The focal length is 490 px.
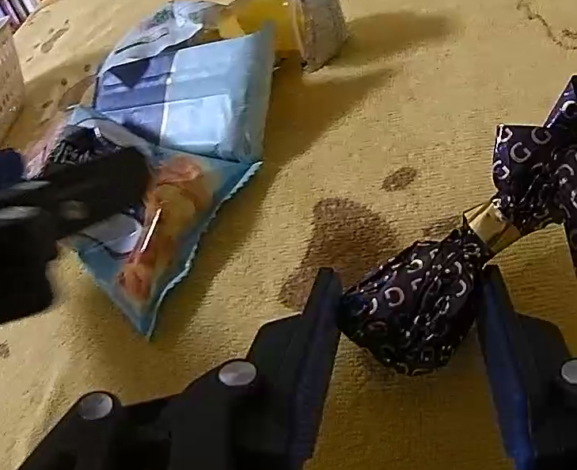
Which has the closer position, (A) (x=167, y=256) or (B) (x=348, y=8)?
(A) (x=167, y=256)

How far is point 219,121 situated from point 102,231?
68mm

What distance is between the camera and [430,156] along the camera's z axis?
0.169 metres

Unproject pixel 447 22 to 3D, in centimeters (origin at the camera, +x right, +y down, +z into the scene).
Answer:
(7.6, -10.4, 21.3)

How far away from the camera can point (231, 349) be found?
0.518ft

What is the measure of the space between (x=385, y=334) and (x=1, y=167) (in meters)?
0.185

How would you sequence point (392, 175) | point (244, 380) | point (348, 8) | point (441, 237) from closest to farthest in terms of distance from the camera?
point (244, 380) < point (441, 237) < point (392, 175) < point (348, 8)

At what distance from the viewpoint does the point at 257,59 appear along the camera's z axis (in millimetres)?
195

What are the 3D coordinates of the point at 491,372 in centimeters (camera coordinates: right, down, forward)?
(4.0, 2.9, 9.2)

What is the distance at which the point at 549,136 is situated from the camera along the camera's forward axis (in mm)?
98

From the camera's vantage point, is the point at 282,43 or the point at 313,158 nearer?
the point at 313,158

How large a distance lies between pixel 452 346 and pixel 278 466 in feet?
0.191

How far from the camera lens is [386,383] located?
0.130m

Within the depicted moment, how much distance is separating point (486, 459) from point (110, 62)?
249mm

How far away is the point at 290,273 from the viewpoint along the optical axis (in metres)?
0.166

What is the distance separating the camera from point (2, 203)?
10.4 centimetres

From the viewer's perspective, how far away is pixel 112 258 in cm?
19.4

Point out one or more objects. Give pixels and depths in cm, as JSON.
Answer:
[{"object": "purple foil-wrapped sweet", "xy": [421, 307], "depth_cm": 11.0}]
